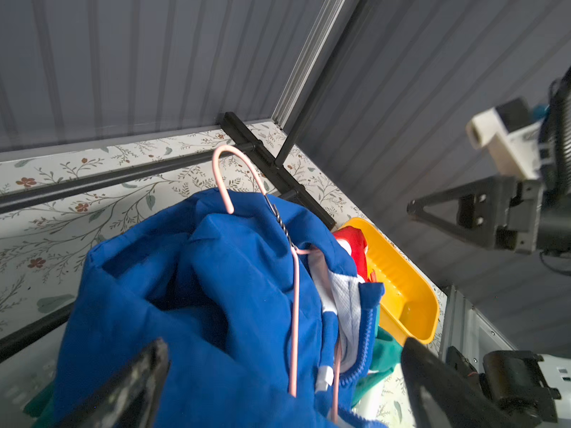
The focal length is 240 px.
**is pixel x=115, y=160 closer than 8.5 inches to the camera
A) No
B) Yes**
A) No

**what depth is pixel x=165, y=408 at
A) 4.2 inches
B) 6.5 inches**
A) 4.2 inches

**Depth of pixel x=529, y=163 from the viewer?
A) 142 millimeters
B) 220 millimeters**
B) 220 millimeters

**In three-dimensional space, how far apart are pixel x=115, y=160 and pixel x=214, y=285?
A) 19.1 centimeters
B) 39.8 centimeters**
B) 39.8 centimeters

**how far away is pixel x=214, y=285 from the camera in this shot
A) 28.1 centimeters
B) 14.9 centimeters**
B) 14.9 centimeters

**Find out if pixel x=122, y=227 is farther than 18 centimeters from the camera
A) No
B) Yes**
B) Yes

